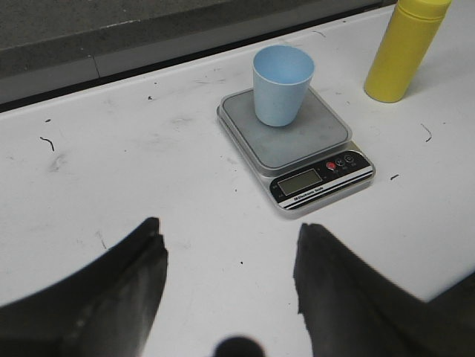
Operator: 3 cm wide hole, the cup pass or not
Robot: Nope.
Operator: what length is the cup
Measure in centimeters.
Robot: 9.9 cm.
Operator: Judging from the image, how far is the cup at 284,68 from the bottle at 416,18? Measure in centimeters.
Robot: 17.9 cm.
Operator: distance camera the cup
Measure in centimeters.
Robot: 47.5 cm.
